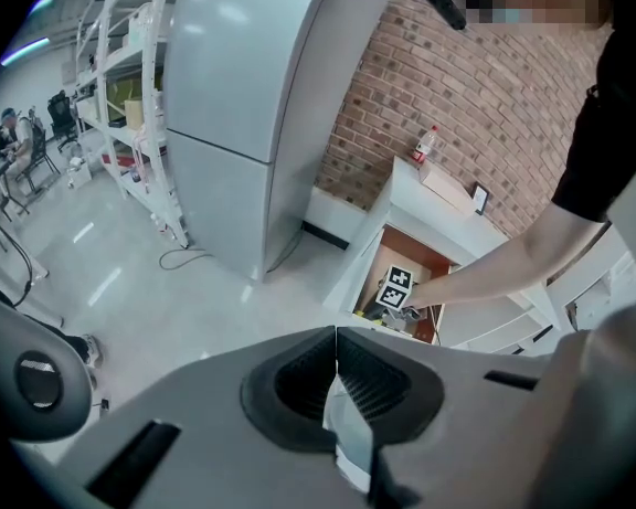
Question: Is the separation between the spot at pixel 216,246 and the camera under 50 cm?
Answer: No

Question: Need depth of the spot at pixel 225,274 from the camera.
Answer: 89.1 cm

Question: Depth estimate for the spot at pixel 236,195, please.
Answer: 50.8 cm

